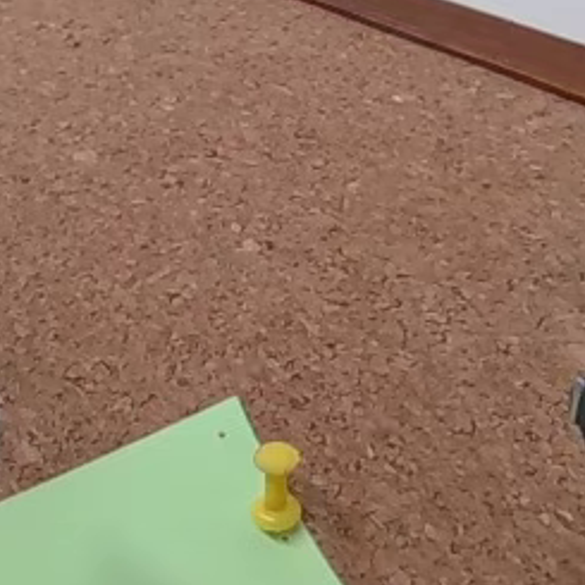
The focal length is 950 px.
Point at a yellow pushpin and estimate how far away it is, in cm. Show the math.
Location: (280, 512)
Opposite edges: (276, 442), (276, 533)
Apparent span = 533 - 442 = 91 px
Physical span ≈ 1.4 cm
Depth = focal length × physical span / apparent span = 950 × 1.4 / 91 = 14.6 cm
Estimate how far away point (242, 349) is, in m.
0.173
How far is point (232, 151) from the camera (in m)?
0.216
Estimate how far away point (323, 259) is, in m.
0.186
